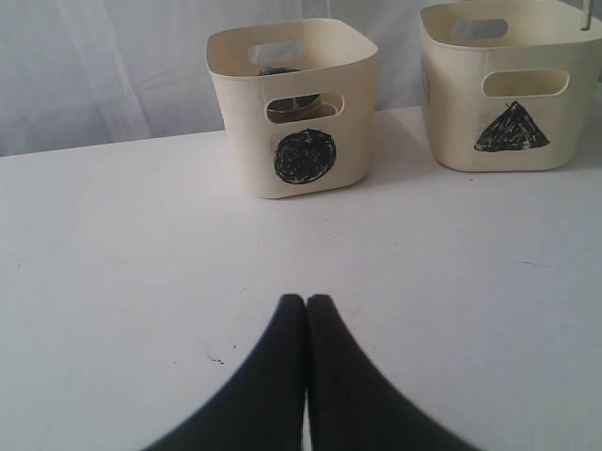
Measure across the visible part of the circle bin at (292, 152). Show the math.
Real size ~ 15.9 cm
Edge pixels: (223, 117), (375, 97)
Apparent size = sqrt((375 - 223)**2 + (117 - 97)**2) = 153 px
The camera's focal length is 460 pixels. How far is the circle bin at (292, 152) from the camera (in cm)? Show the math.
Depth = focal length * real size / apparent size = 460 * 15.9 / 153 = 47.8 cm
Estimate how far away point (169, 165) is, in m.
0.629
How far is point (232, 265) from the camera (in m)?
0.431
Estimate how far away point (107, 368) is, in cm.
34.0
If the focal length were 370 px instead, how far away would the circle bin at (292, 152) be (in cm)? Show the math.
Depth = focal length * real size / apparent size = 370 * 15.9 / 153 = 38.5 cm
